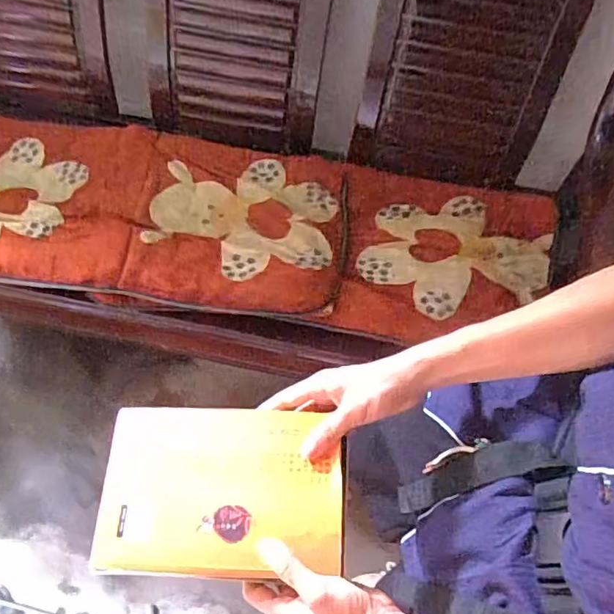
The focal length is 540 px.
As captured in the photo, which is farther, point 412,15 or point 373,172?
point 373,172

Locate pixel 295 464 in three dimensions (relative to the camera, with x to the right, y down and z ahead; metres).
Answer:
(-0.010, 0.144, 0.472)

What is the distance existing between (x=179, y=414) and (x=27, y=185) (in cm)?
93.8

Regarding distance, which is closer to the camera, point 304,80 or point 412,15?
point 412,15

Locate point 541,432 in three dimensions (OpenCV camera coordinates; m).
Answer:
(0.193, 0.107, 0.448)

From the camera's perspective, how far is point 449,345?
47.1cm

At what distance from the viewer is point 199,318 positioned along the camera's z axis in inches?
44.83

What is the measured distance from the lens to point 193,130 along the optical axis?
1348 millimetres

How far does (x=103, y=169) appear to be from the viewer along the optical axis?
1.227 m

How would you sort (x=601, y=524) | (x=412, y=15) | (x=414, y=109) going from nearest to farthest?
(x=601, y=524), (x=412, y=15), (x=414, y=109)

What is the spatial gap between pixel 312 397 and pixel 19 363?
1.205m

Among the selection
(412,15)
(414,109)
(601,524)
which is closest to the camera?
(601,524)

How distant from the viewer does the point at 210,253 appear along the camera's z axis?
114.7 cm

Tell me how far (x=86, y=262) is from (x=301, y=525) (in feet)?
2.796

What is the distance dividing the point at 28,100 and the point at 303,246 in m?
0.831

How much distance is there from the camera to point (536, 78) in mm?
1269

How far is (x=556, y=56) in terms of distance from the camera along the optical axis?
125.0 centimetres

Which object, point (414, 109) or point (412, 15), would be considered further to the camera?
point (414, 109)

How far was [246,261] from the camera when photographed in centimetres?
113.5

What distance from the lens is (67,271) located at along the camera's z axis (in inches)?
43.92

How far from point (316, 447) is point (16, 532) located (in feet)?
3.540

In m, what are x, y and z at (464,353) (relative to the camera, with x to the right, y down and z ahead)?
(0.131, 0.043, 0.463)

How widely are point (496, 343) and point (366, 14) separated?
0.963m
